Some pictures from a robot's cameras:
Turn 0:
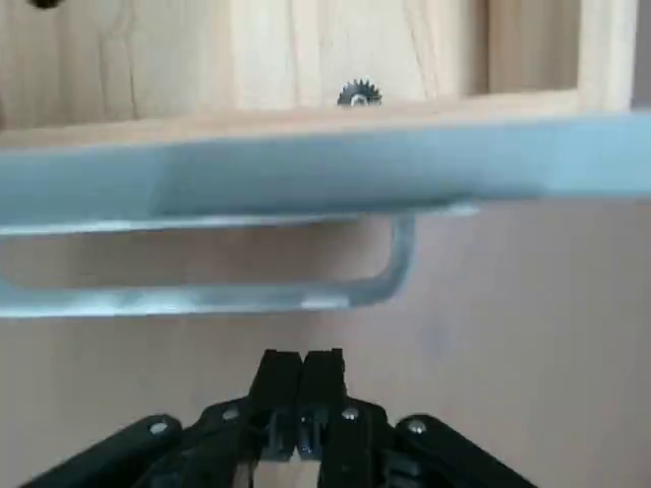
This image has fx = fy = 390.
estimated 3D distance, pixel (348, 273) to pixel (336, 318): 48 millimeters
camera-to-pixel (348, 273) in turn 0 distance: 391 millimeters
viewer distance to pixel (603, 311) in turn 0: 372 millimeters
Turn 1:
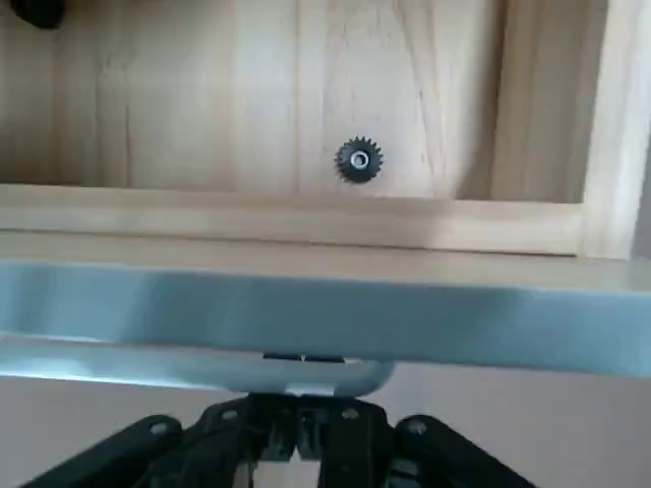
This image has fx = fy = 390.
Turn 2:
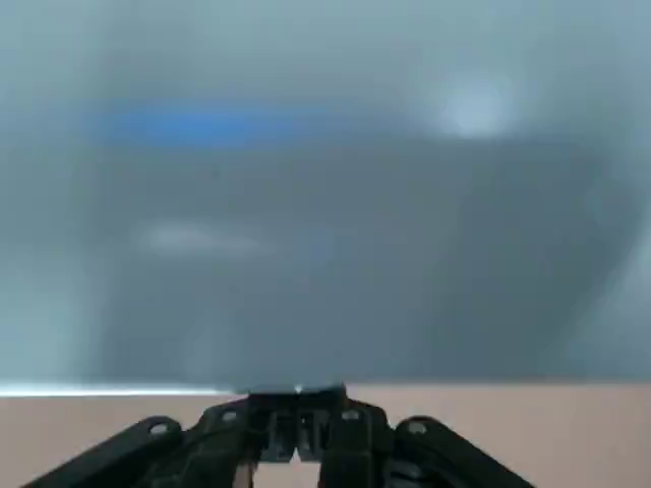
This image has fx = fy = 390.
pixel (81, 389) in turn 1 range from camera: 423 millimeters
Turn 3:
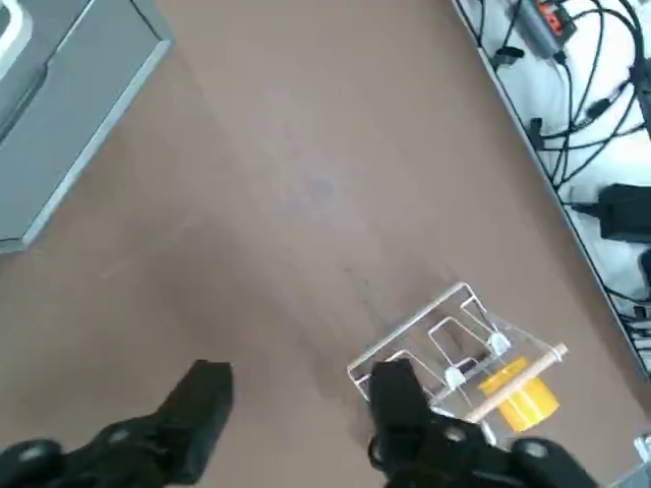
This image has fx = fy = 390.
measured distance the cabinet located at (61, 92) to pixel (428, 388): 620 millimeters
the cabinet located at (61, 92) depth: 406 millimeters
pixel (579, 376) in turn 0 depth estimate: 381 millimeters
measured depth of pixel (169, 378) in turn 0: 423 millimeters
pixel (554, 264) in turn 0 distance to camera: 371 millimeters
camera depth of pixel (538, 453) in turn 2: 397 millimeters
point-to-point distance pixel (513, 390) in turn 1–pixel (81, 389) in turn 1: 450 millimeters
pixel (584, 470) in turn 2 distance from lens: 396 millimeters
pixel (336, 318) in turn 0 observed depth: 397 millimeters
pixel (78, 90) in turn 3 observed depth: 429 millimeters
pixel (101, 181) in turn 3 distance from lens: 529 millimeters
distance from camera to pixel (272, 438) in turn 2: 107 millimeters
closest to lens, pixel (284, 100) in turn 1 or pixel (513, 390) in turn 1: pixel (284, 100) in turn 1
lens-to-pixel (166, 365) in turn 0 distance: 421 millimeters
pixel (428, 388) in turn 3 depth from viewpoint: 620 millimeters
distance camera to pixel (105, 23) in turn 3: 399 millimeters
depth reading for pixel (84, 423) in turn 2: 433 millimeters
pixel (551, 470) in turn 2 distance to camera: 398 millimeters
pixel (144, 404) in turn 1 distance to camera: 417 millimeters
